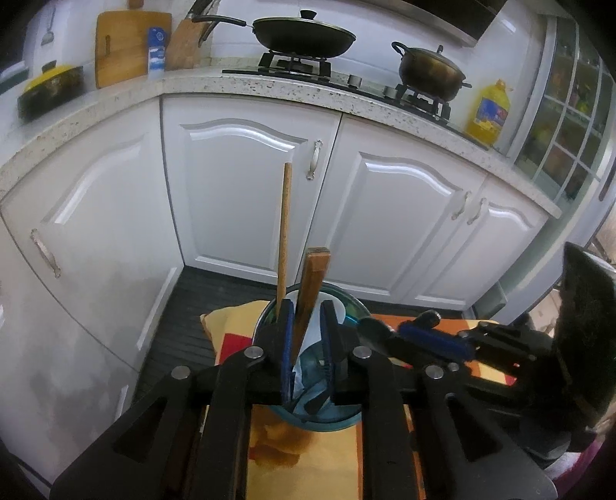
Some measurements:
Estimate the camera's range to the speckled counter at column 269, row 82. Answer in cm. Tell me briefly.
39.2 cm, roughly.

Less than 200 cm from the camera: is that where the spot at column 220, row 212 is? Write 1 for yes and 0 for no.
1

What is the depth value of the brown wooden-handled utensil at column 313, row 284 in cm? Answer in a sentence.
It's roughly 10.7 cm from the lens.

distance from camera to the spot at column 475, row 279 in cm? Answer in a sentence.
It's 81.0 cm away.

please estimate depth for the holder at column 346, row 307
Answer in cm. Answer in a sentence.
I'd estimate 20.6 cm.

